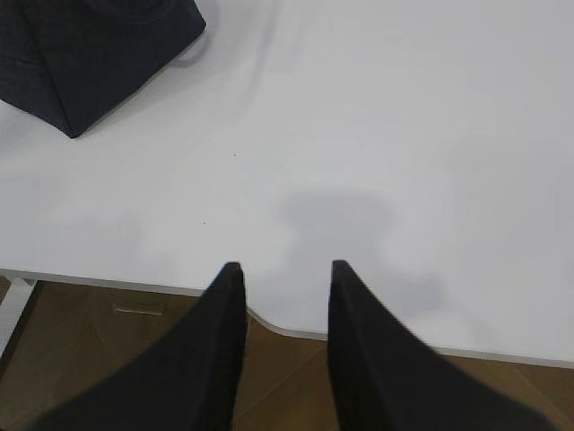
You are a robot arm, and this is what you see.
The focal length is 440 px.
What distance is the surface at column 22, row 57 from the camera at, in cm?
I'd estimate 38.6 cm.

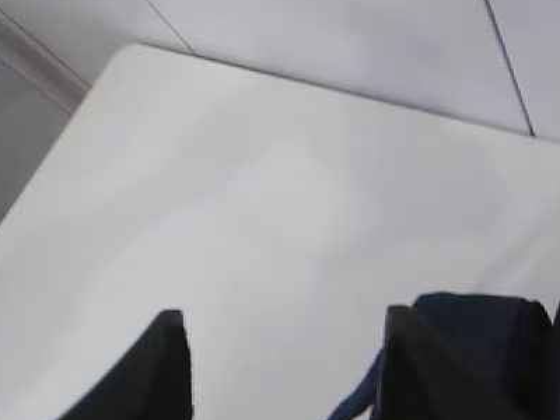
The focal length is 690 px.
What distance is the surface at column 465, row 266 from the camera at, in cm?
I'd estimate 45.4 cm.

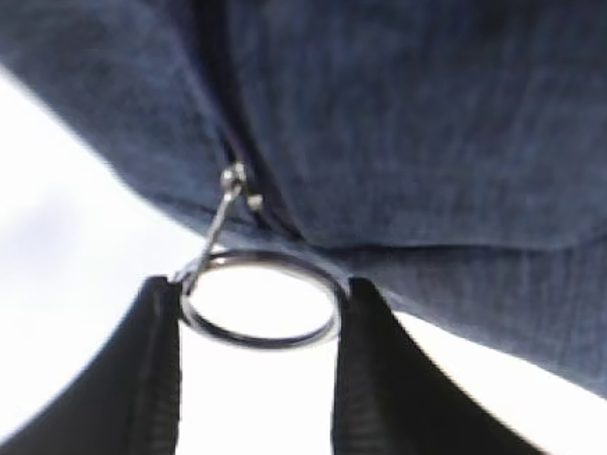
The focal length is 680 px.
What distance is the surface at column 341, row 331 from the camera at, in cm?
I'd estimate 10.1 cm.

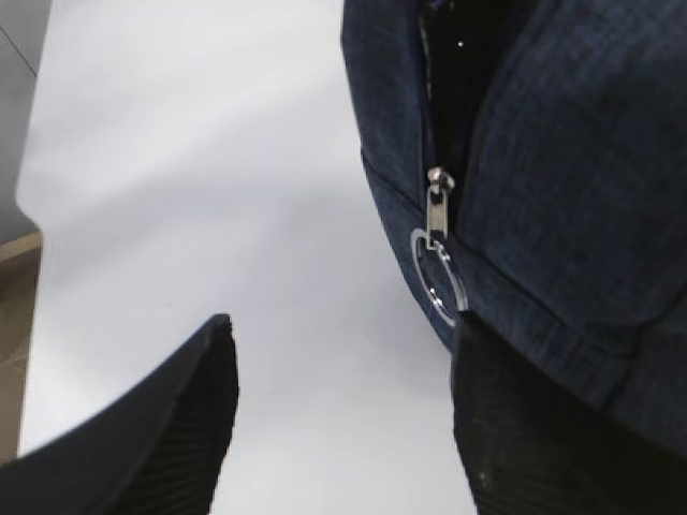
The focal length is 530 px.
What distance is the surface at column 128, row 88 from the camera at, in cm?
I'd estimate 45.6 cm.

